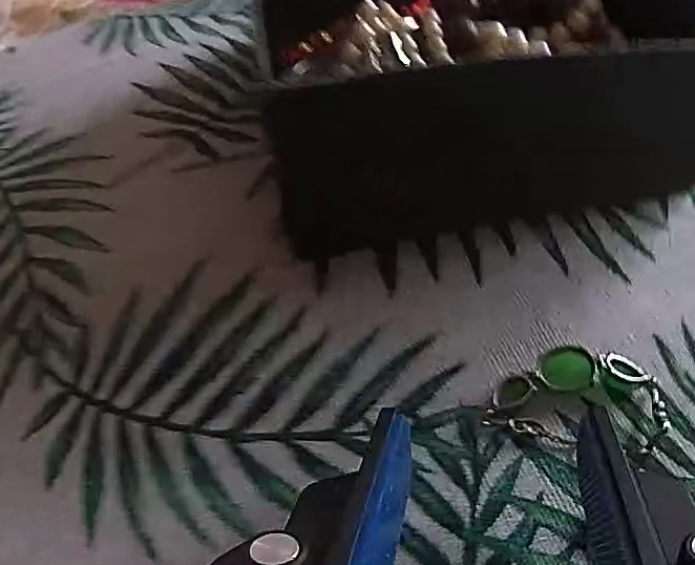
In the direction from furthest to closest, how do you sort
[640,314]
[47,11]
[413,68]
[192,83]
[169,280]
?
[47,11], [192,83], [169,280], [640,314], [413,68]

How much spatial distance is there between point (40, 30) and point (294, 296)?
3.063ft

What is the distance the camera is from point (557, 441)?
13.5 cm

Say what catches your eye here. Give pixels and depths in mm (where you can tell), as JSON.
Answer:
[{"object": "green-stone chain", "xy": [571, 381]}, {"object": "black box", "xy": [498, 119], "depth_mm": 144}]

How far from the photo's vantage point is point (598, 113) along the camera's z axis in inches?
5.83

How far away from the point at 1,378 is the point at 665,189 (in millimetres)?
200

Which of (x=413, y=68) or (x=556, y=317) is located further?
(x=556, y=317)

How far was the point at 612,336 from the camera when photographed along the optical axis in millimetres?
151

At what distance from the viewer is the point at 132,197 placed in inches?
7.73

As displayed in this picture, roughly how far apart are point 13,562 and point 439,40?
6.81 inches

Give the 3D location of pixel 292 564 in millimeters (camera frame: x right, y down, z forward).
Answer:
(-8, 35, 77)

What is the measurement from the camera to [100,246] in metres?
0.185

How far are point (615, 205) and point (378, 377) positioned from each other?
8.9cm

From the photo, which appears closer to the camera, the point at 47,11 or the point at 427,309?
the point at 427,309

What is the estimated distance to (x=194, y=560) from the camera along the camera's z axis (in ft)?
0.414

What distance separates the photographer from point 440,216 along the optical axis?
0.555 ft

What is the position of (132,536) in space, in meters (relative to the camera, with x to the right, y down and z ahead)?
(-0.050, 0.055, 0.130)

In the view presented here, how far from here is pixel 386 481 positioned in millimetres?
101
